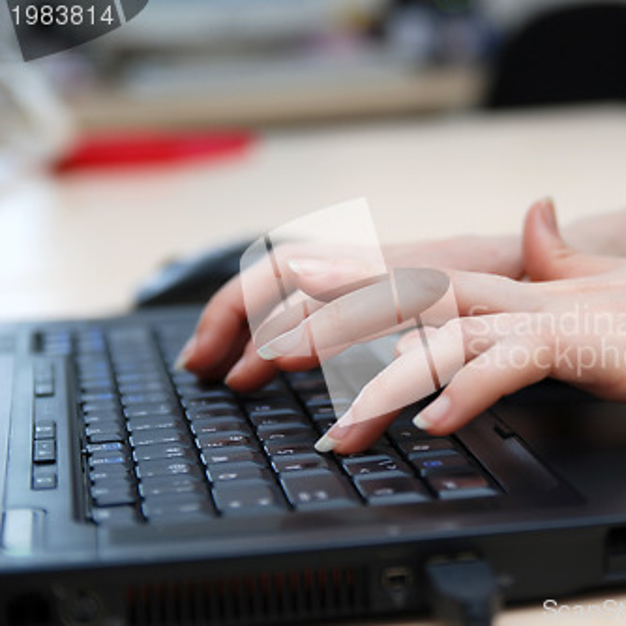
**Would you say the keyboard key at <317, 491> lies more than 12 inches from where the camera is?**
yes

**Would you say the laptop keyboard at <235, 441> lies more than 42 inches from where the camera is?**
no

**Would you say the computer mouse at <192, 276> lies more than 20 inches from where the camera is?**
yes

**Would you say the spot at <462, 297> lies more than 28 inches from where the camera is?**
no

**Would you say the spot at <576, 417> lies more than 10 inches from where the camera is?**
yes

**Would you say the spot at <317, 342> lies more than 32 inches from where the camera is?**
no

